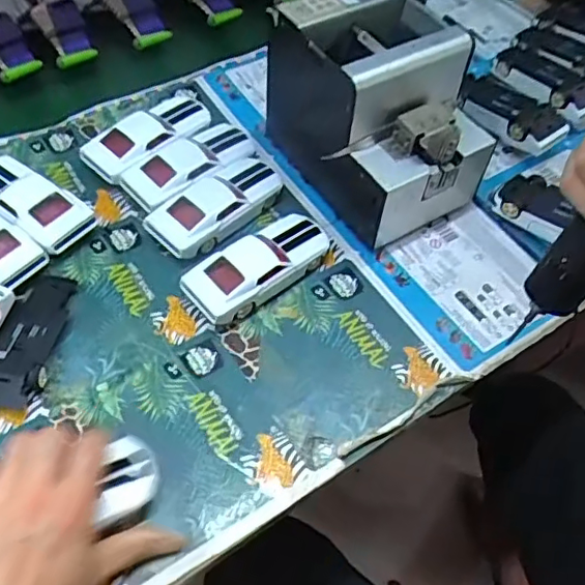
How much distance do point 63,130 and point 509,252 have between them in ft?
1.515

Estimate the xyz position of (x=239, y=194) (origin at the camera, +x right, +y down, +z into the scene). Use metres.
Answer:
(-0.048, -0.088, 0.547)

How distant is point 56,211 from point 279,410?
259 millimetres

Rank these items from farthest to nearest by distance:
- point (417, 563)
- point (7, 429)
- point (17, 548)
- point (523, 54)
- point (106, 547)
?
point (417, 563)
point (523, 54)
point (7, 429)
point (106, 547)
point (17, 548)

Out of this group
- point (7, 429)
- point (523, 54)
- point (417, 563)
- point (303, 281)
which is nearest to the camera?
point (7, 429)

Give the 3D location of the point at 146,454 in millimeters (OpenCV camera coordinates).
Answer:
(-100, 111, 414)

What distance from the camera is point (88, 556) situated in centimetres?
36.2

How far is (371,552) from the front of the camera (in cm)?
107.8

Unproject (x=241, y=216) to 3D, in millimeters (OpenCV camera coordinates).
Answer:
(-46, -68, 546)

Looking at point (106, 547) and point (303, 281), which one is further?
point (303, 281)

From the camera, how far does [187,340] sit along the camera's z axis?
49.1 centimetres

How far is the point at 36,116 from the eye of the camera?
710mm

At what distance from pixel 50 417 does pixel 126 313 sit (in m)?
0.103

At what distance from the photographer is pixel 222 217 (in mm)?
530

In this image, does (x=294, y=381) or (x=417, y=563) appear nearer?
(x=294, y=381)

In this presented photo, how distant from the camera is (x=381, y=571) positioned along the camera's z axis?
1078mm

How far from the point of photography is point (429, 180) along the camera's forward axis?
0.505m

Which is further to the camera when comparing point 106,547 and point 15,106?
point 15,106

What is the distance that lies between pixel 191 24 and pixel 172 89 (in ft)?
0.520

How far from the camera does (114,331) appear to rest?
492 mm

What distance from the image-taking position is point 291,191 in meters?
0.594

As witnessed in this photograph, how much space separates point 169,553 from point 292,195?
13.50 inches

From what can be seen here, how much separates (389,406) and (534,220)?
0.223 meters
